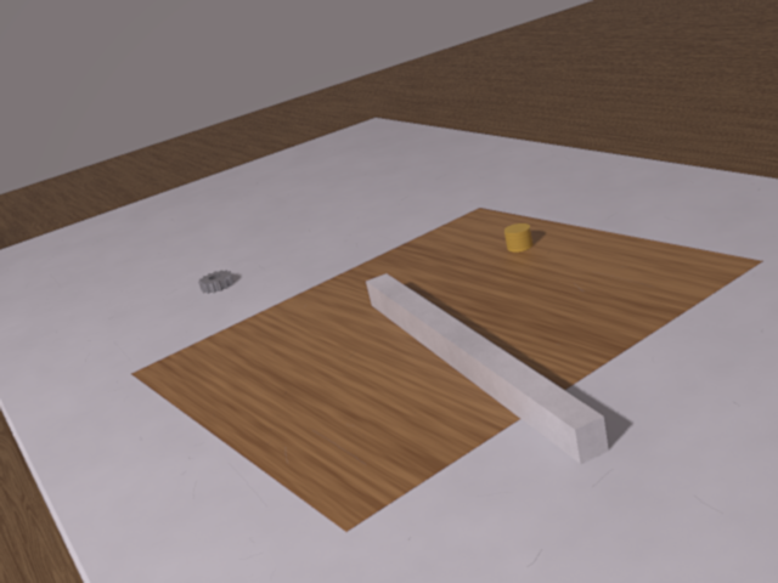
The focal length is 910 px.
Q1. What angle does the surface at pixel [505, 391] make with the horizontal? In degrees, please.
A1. about 90°

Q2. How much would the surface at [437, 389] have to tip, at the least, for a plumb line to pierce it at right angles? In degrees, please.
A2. about 0°

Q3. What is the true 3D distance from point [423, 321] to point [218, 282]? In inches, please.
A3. about 10 in

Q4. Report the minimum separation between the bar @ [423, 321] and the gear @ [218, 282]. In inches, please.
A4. about 7 in

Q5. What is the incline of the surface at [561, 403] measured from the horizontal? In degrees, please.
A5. about 0°

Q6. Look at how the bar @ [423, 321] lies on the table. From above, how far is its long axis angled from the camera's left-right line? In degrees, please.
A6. about 66°

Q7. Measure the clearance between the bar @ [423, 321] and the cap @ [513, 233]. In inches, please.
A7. about 4 in

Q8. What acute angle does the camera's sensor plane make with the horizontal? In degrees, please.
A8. about 67°

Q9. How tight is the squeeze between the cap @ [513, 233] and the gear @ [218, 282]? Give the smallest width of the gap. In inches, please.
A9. about 10 in

